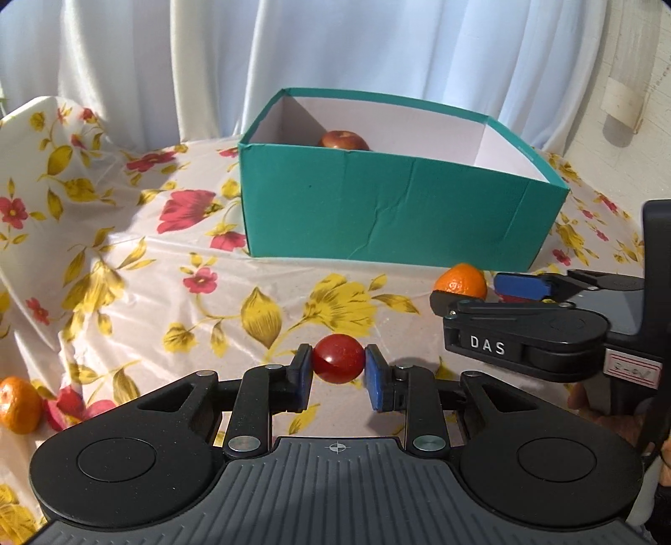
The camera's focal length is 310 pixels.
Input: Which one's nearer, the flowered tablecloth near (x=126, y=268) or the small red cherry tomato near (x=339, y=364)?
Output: small red cherry tomato
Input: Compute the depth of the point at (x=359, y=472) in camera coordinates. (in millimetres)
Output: 54
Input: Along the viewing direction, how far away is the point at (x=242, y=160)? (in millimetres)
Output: 210
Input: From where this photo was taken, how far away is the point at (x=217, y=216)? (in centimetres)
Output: 31.6
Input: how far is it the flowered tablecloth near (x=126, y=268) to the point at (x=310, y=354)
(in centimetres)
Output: 22.9
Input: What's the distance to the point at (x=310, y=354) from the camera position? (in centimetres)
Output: 13.5
